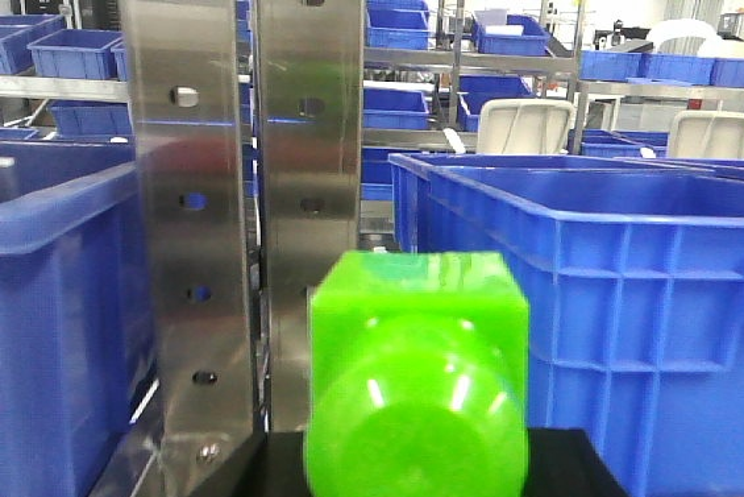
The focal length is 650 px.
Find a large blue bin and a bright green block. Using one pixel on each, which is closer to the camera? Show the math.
Large blue bin: pixel (632, 303), depth: about 33.2 cm
Bright green block: pixel (419, 330), depth: about 9.0 cm
Compare the depths: 9.0 < 33.2
Closer to the camera: bright green block
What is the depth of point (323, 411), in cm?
8.5
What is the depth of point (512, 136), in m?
2.537
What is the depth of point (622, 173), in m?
0.754
